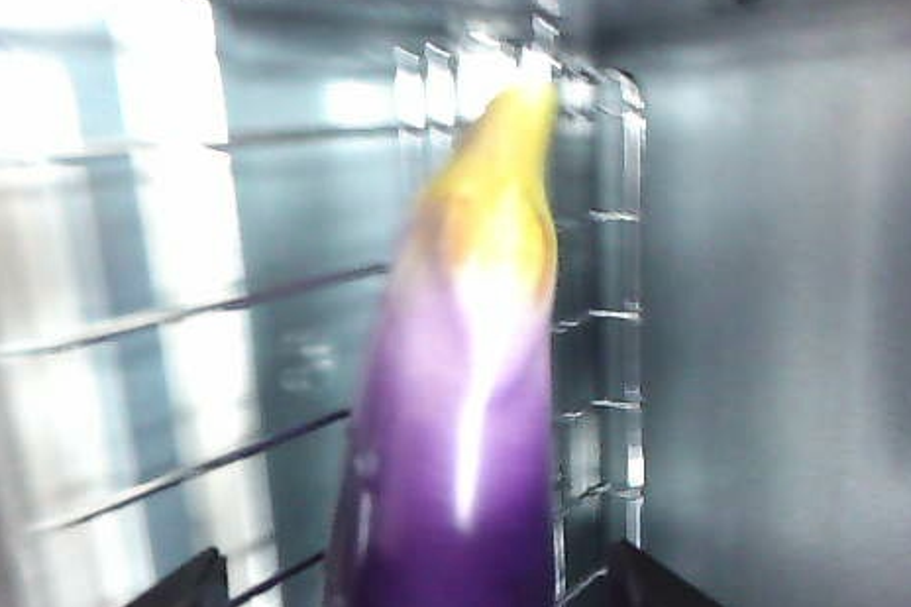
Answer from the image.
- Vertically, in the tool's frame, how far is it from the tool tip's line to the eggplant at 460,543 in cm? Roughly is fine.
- Up: 2 cm.
